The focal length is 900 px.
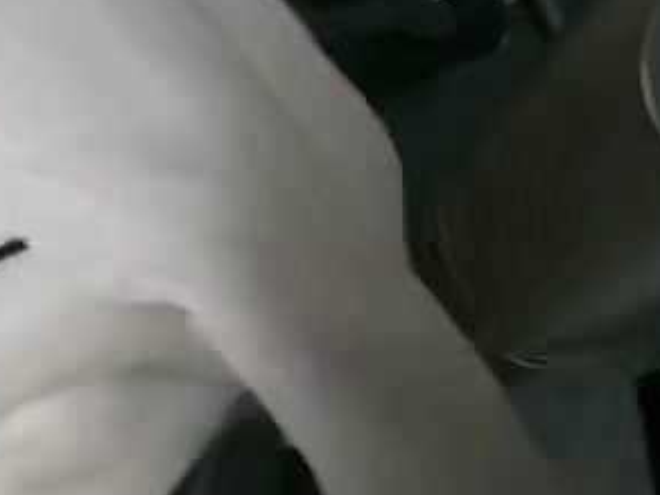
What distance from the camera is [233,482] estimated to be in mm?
70

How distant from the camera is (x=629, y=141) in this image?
23.6 cm

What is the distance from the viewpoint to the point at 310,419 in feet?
0.242

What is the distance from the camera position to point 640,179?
0.767 feet

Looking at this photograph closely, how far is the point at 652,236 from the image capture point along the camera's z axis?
23.4 cm
